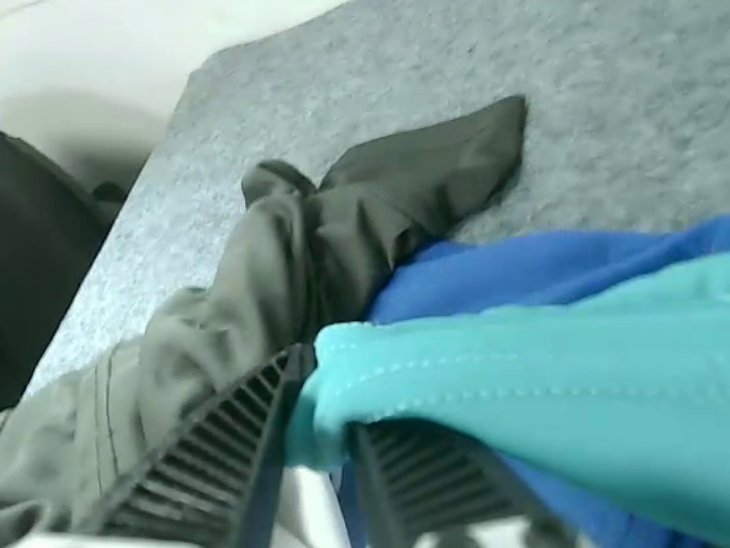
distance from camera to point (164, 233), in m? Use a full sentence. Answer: The camera is separated from point (164, 233) by 0.426 m.
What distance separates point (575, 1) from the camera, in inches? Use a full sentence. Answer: From where the picture was taken, point (575, 1) is about 12.0 in away.
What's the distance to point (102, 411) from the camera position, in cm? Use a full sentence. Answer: The estimated depth of point (102, 411) from the camera is 24.4 cm.
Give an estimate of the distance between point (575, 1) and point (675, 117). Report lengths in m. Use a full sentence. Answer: The direct distance between point (575, 1) and point (675, 117) works out to 0.107 m.
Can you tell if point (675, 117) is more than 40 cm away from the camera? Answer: no
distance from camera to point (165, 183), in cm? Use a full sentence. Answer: The range from the camera to point (165, 183) is 47.1 cm.
